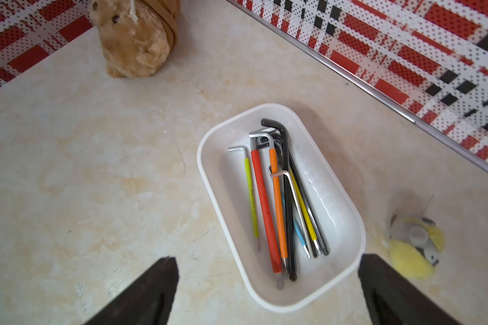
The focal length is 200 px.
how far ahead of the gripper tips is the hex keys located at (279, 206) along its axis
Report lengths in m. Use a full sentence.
The axial distance from the jaws to the hex keys located at (279, 206) is 0.189 m.
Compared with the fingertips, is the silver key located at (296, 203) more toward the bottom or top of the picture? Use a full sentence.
The silver key located at (296, 203) is nearer the top of the picture than the fingertips.
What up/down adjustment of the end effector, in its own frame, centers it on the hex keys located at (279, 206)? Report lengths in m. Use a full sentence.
In gripper coordinates, the vertical correction needed to align with the hex keys located at (279, 206) is 0.115 m down.
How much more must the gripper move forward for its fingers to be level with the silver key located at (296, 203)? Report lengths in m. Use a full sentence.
Looking down the gripper's axis, the fingertips are behind the silver key located at (296, 203) by 0.196 m.
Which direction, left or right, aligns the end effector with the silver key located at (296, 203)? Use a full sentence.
In this image, the silver key located at (296, 203) sits on the gripper's right.
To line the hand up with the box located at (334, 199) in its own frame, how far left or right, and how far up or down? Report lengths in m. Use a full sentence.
To center the box located at (334, 199) on the tool axis, the gripper moves 0.108 m to the right and 0.105 m down.
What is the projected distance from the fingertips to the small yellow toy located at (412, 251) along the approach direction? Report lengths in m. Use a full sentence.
In the gripper's forward direction, the gap from the tips to the small yellow toy located at (412, 251) measures 0.129 m.
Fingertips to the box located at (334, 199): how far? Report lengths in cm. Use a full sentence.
The gap between the jaw tips and the box located at (334, 199) is about 24.6 cm.
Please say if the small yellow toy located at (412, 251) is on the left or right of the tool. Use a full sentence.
Relative to the gripper, the small yellow toy located at (412, 251) is on the right.
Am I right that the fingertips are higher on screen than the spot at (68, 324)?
Yes.
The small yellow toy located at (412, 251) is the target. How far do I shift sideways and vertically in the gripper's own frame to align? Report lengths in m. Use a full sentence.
To line the gripper up with the small yellow toy located at (412, 251) in its own frame, it should move 0.198 m to the right and 0.137 m down.
